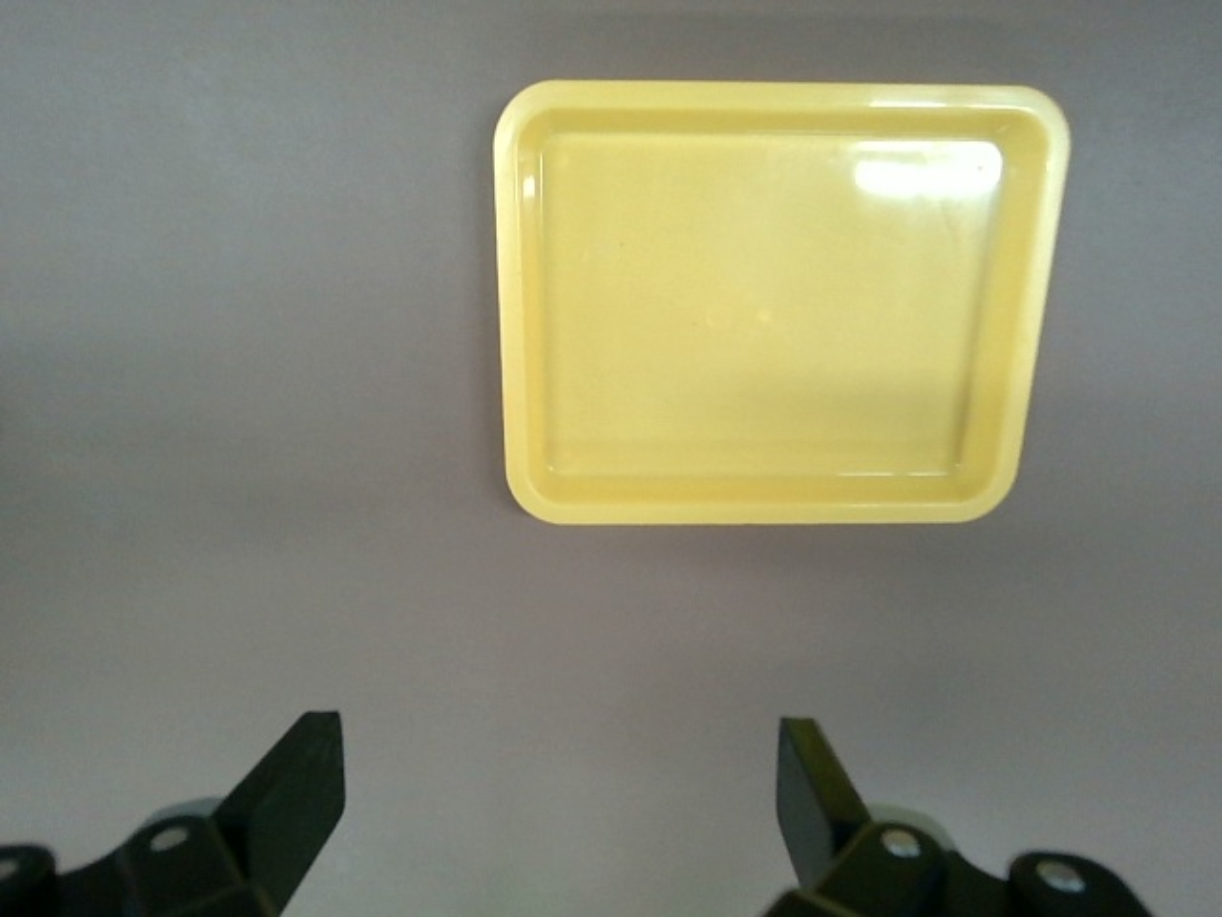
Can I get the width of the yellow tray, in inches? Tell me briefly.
It's about 13.3 inches across.

